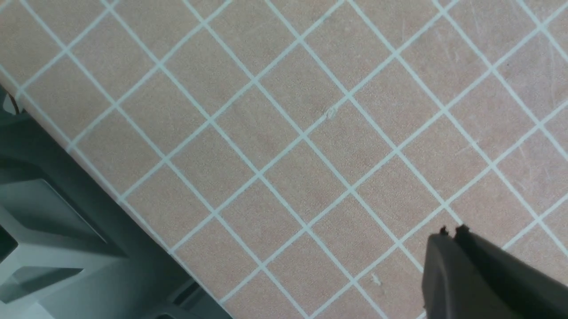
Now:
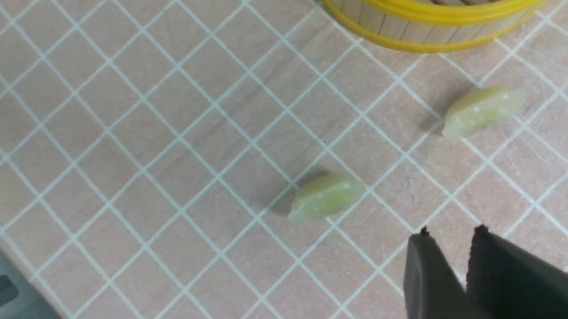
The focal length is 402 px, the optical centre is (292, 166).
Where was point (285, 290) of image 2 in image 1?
[278, 75]
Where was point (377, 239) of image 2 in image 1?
[395, 21]
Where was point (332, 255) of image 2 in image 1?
[338, 37]
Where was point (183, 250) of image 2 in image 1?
[152, 18]
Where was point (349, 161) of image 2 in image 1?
out of view
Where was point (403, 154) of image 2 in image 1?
out of view
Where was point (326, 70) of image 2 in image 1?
out of view
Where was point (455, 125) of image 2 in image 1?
out of view
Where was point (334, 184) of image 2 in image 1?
out of view
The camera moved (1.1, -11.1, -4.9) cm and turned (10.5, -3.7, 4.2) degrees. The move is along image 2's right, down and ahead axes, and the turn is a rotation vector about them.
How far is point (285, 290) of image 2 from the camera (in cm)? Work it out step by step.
Same point in image 1: (278, 75)
Lens distortion: small
With the camera's turn undone = (278, 75) rotated by (-10.5, 3.7, -4.2) degrees = (300, 150)
Disparity in y = 150 - 290 = -140 px
Pixels from centre = 150 - 166 = -16 px
Depth = (focal length * move down - pixels from centre * move ahead) / disparity = (402 * (-11.1) - (-16) * (-4.9)) / (-140) = (-4462.2 - 78.4) / (-140) = -4540.6 / (-140) = 32.4 cm
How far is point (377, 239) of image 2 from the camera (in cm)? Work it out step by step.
Same point in image 1: (395, 21)
Lens distortion: small
With the camera's turn undone = (395, 21) rotated by (-10.5, 3.7, -4.2) degrees = (409, 90)
Disparity in y = 90 - 239 = -149 px
Pixels from centre = 90 - 166 = -76 px
Depth = (focal length * move down - pixels from centre * move ahead) / disparity = (402 * (-11.1) - (-76) * (-4.9)) / (-149) = (-4462.2 - 372.4) / (-149) = -4834.6 / (-149) = 32.4 cm
